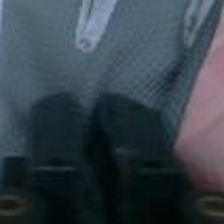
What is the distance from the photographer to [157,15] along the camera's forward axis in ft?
0.330

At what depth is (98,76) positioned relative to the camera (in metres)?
0.099

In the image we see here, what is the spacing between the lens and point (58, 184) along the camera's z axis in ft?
0.243

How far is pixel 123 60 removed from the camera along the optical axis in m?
0.099

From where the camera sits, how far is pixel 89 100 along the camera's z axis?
0.098 m

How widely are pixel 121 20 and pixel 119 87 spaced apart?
1.5 centimetres

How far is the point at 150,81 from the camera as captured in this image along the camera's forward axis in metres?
0.100

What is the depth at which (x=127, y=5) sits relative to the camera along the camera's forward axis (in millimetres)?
100

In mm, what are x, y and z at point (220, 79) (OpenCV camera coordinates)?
(22, -7, 98)

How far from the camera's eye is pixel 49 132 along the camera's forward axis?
83 mm

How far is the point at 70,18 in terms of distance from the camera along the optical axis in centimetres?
9.8

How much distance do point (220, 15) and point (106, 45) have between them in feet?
0.081

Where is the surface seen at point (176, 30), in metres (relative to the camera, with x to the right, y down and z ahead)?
(0.013, -0.017, 0.101)

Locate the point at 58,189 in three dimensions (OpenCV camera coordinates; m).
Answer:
(-0.009, 0.013, 0.074)
